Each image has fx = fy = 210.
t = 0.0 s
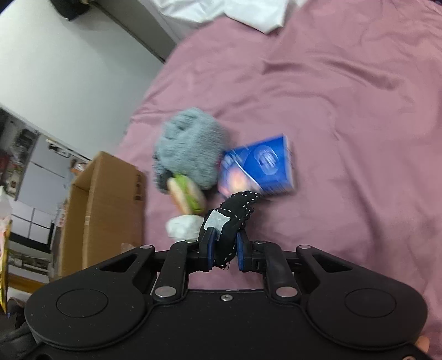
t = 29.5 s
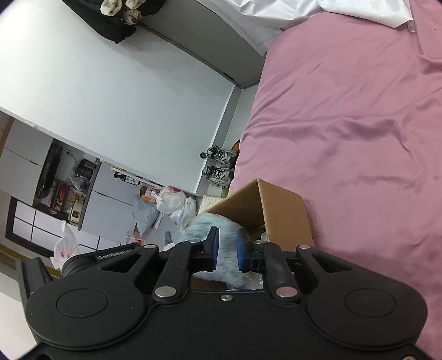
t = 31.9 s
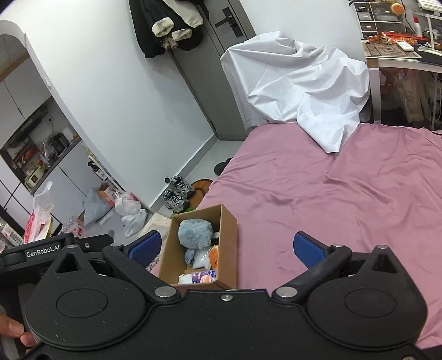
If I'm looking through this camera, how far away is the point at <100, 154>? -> Close to 1.202 m.
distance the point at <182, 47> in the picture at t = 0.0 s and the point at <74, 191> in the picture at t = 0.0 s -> 0.467 m or so.
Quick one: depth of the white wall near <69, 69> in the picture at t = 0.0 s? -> That's 0.868 m.
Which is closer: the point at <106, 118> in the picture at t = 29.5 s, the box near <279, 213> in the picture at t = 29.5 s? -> The box near <279, 213> in the picture at t = 29.5 s.
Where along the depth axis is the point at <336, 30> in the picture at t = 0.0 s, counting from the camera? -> Estimated at 0.210 m.
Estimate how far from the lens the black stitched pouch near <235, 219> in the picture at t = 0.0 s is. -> The black stitched pouch near <235, 219> in the picture at t = 0.0 s sits about 0.135 m away.
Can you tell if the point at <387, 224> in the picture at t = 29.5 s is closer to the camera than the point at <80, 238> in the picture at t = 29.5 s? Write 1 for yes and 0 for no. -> 1
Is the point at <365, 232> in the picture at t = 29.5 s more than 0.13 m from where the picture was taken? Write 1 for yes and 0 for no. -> 1
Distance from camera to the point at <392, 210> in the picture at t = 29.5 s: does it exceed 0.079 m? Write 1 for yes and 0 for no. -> 1
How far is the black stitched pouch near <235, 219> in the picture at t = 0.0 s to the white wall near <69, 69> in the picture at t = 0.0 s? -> I get 1.437 m.
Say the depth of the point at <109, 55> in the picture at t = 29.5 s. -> Estimated at 0.956 m.
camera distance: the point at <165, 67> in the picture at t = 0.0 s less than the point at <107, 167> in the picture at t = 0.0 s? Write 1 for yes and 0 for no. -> 0
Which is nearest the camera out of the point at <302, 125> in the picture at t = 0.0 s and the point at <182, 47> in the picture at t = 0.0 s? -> the point at <302, 125> in the picture at t = 0.0 s
